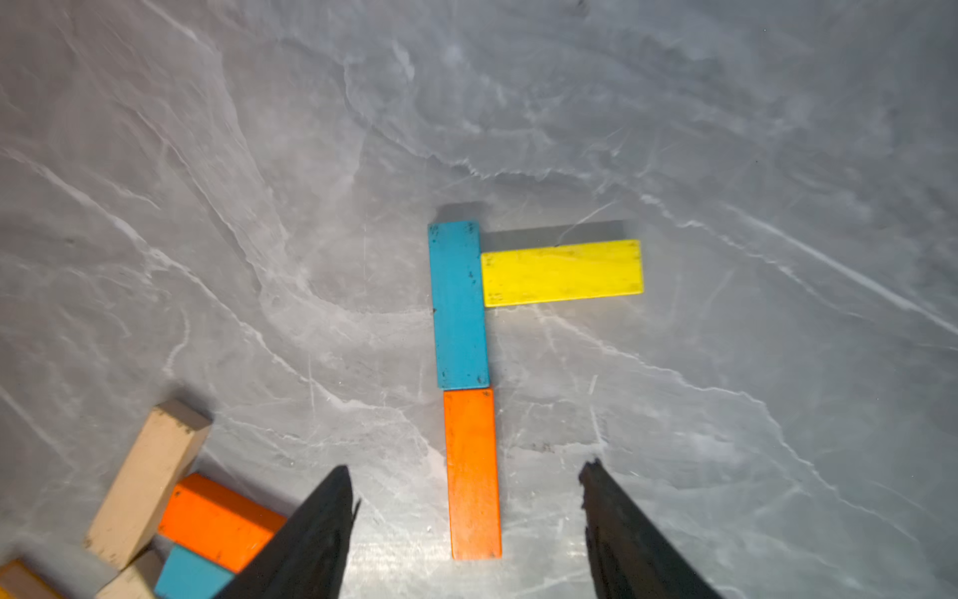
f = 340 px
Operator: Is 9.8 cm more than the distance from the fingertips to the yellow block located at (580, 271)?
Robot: No
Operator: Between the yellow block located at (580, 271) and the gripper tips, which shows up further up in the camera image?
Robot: The yellow block located at (580, 271)
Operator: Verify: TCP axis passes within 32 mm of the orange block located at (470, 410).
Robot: No
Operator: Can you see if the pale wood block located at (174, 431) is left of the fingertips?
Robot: Yes
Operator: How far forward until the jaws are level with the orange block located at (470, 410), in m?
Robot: 0.082 m
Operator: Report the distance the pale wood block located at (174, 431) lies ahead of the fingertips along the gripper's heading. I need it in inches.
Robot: 3.1 in
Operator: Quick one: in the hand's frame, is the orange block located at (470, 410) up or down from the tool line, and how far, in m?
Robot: Down by 0.055 m
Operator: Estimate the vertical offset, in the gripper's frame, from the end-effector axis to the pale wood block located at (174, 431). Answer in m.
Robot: Down by 0.070 m
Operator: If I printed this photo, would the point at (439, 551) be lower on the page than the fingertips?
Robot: Yes
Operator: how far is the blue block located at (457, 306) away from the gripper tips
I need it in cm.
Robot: 10.8 cm
